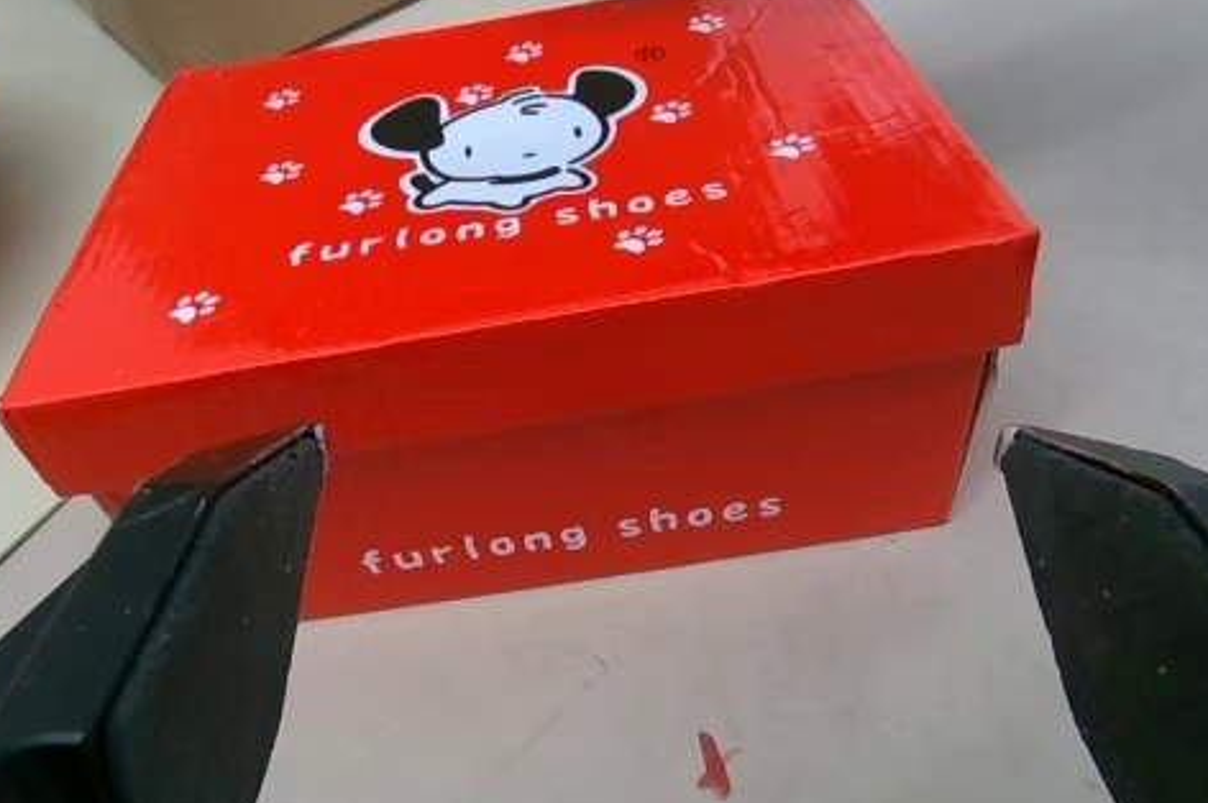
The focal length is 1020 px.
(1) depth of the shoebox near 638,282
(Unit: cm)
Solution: About 19.5 cm.
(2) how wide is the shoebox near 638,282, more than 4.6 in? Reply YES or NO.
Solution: YES.
